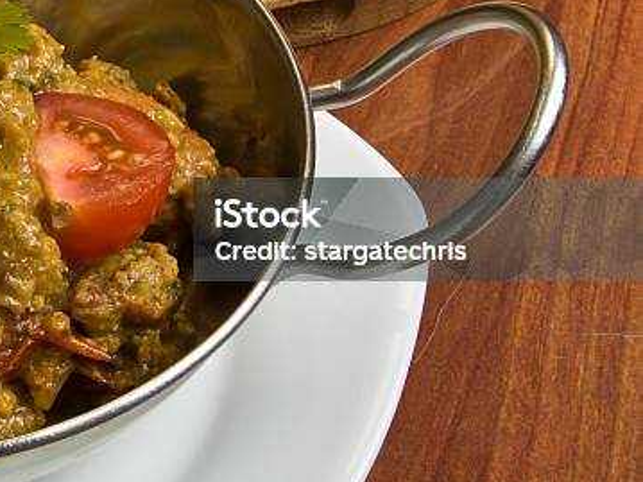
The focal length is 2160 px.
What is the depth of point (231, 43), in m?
0.484
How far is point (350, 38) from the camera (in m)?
0.607
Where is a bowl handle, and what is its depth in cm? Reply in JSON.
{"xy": [522, 146], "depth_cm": 43.1}
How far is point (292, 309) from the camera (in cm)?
46.6
